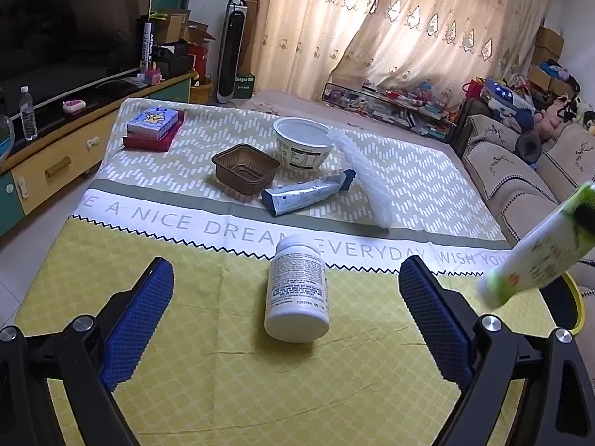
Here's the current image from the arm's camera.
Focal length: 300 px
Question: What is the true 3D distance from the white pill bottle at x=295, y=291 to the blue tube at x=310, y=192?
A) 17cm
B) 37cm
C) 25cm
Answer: A) 17cm

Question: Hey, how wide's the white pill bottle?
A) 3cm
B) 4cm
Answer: B) 4cm

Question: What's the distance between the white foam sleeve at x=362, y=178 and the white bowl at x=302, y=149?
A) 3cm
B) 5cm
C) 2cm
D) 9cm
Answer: D) 9cm

